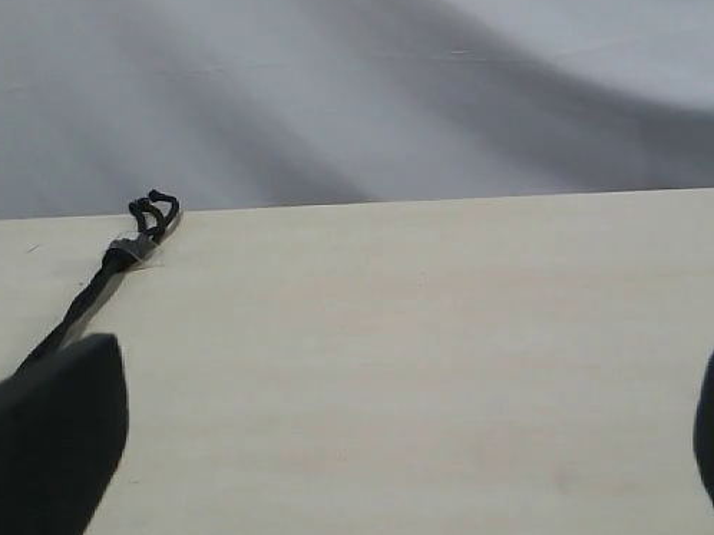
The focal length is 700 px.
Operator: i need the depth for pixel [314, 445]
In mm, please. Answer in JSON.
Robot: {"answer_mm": 425}
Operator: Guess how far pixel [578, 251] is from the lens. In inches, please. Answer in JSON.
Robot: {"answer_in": 23.2}
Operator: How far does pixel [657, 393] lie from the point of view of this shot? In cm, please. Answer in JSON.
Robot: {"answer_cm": 42.4}
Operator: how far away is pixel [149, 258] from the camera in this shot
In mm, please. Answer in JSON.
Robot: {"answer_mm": 677}
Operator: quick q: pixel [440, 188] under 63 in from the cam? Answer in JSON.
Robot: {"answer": true}
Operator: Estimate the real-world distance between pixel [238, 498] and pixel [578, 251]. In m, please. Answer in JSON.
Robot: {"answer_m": 0.342}
